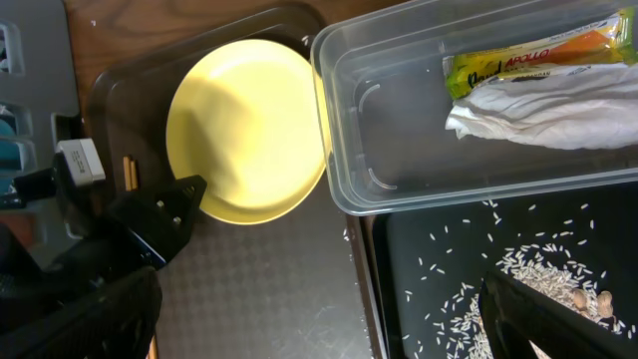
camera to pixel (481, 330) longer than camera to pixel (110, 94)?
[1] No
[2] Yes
1
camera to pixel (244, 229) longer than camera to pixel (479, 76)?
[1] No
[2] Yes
2
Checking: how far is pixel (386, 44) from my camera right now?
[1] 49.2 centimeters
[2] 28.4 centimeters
2
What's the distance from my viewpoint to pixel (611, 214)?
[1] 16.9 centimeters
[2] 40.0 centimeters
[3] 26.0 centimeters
3
